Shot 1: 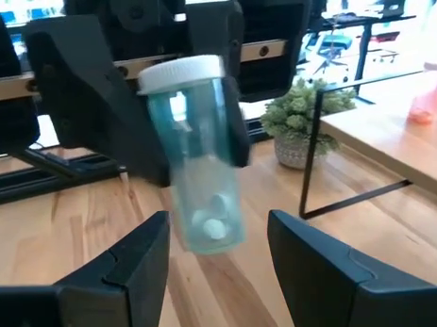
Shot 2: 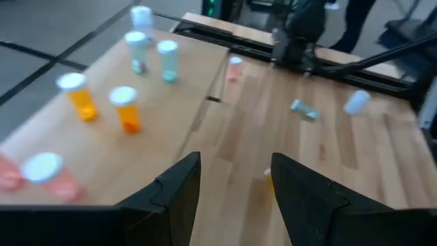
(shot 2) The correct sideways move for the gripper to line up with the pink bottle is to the left.
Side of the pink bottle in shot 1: right.
